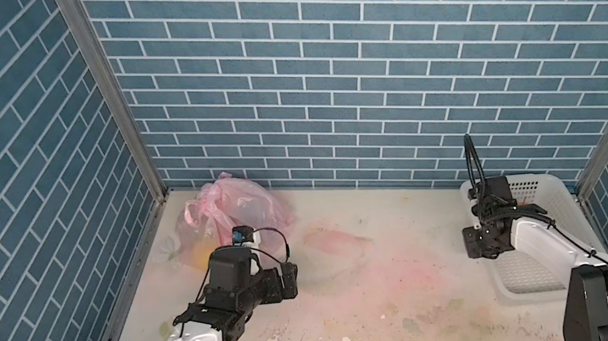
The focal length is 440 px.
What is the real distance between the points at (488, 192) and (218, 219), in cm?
58.9
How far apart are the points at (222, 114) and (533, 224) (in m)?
0.771
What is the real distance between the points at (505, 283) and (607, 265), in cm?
36.4
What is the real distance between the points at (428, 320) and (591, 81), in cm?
66.3
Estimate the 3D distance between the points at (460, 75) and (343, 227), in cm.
46.6
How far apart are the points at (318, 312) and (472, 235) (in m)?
0.379
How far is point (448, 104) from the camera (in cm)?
107.2
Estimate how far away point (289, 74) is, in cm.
101.0
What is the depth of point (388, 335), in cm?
97.0
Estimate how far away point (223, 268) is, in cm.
67.2
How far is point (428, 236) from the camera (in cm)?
114.5
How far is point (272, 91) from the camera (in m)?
1.040
